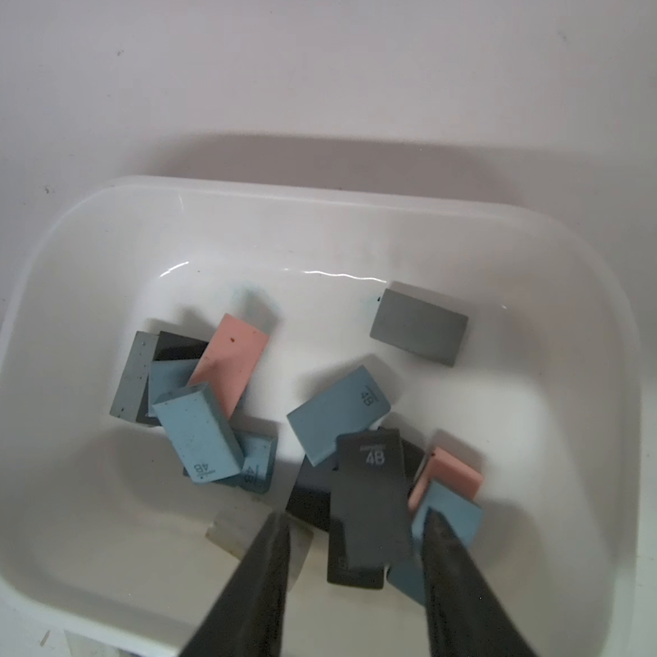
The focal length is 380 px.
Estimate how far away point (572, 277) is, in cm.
14.3
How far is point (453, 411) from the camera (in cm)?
19.1
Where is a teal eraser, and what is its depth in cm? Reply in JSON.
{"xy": [257, 446], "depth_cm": 19.2}
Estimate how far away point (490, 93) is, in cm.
22.1
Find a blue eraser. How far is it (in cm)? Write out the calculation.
Location: (351, 404)
Edge pixels: (300, 441), (379, 387)
Span in the image = √((379 - 300)² + (441 - 387)²) = 96 px
Actual span ≈ 4.4 cm
Depth = focal length × actual span / span in the image = 380 × 4.4 / 96 = 17.4 cm
